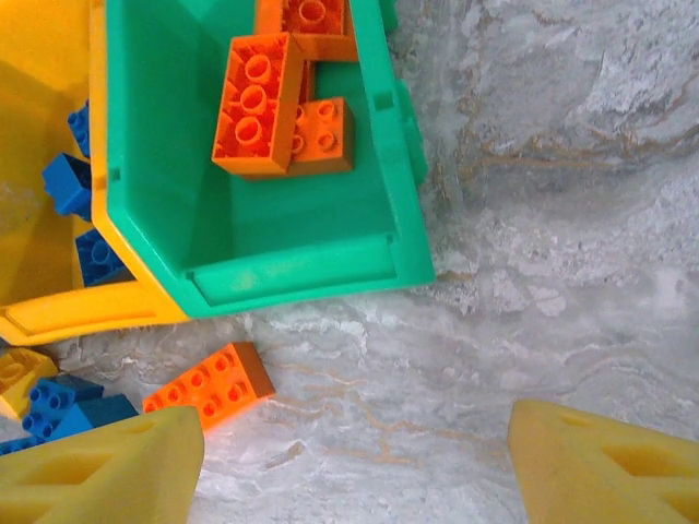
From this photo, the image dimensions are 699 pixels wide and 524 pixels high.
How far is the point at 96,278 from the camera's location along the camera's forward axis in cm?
23.9

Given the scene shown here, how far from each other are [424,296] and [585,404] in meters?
0.08

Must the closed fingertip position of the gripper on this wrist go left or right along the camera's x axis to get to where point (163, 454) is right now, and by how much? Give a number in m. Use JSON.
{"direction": "left", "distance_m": 0.035}

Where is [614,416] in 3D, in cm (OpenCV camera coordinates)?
(10.9, 6.4, 17.5)

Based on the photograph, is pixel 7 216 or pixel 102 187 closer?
pixel 102 187

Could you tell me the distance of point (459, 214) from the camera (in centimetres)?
20.7

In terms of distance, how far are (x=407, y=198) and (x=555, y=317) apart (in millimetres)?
92

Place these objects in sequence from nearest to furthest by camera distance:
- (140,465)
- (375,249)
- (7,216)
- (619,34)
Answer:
(140,465) → (375,249) → (619,34) → (7,216)

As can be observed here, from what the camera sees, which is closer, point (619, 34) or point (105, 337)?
point (619, 34)

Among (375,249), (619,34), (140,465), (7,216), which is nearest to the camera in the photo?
(140,465)

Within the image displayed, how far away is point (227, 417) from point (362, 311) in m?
0.08

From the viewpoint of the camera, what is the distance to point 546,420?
7.8 centimetres

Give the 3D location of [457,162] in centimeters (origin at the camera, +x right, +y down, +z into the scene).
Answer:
(5.2, -5.0, 21.1)

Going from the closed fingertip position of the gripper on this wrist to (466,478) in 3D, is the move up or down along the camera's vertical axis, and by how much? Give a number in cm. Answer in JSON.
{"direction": "down", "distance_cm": 6.1}

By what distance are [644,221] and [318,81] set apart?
17.5 cm

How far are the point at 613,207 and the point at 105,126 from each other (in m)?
0.22

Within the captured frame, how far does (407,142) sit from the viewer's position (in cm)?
14.8

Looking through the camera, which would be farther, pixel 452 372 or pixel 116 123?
pixel 452 372

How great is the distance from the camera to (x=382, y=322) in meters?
0.21

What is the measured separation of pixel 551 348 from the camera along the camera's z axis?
0.19 meters

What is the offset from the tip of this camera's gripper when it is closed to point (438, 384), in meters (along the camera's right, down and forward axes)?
(0.040, 0.022, 0.105)

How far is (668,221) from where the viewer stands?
0.586 ft

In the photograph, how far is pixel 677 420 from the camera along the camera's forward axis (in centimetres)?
16.8

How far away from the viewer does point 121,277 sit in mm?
235

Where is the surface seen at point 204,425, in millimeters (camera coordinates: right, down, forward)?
(-73, 81, 212)

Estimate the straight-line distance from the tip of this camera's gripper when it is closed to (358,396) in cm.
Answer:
12.0

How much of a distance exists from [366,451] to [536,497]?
0.13m
